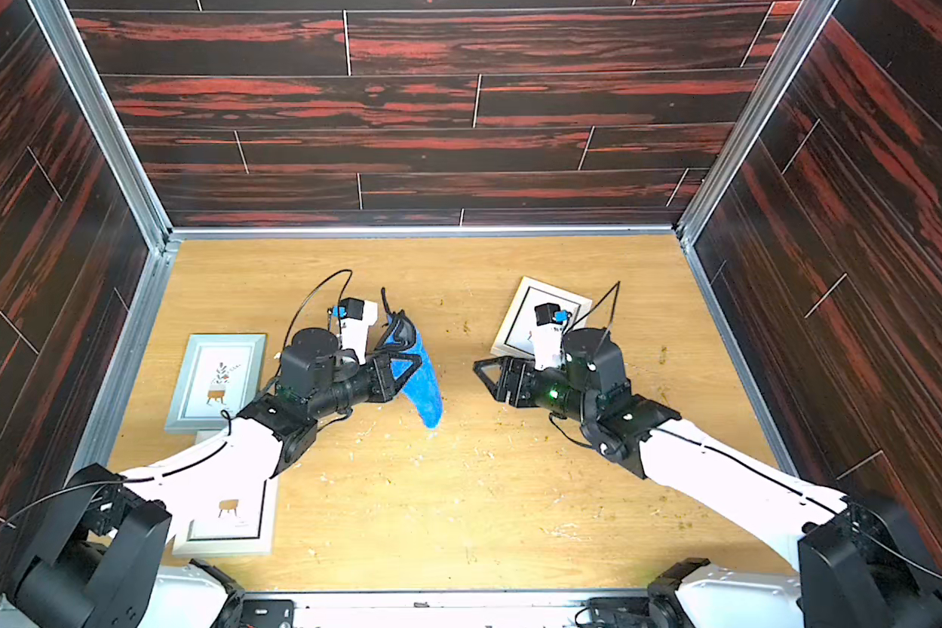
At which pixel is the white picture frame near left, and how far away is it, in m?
(243, 519), 0.839 m
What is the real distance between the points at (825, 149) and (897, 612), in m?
0.69
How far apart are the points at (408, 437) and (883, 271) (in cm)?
72.1
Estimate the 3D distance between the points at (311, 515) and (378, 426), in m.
0.18
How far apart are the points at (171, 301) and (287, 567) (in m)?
0.58
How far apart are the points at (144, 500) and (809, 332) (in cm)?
98.7
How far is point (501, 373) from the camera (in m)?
0.76
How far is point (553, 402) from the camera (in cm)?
72.6
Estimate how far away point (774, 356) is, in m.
0.98
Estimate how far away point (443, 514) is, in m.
0.85
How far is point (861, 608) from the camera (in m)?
0.41
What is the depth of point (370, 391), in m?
0.74
